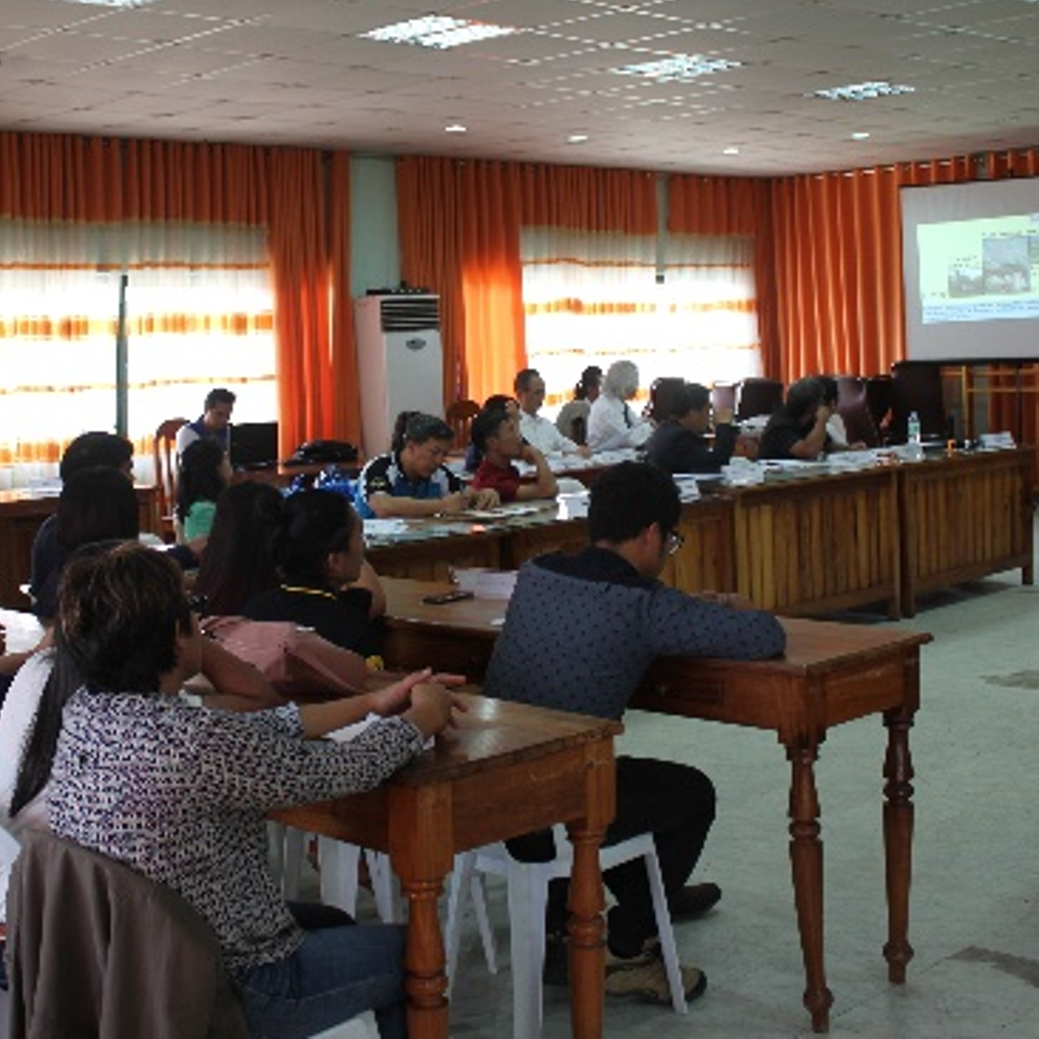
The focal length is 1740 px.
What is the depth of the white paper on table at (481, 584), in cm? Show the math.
Endpoints: (453, 576), (516, 582)
True size ≈ 16.8 cm
Size in the image = √((516 - 453)² + (582 - 576)²) = 63 px
Depth = focal length · true size / size in the image = 1740 · 16.8 / 63 = 464.0 cm
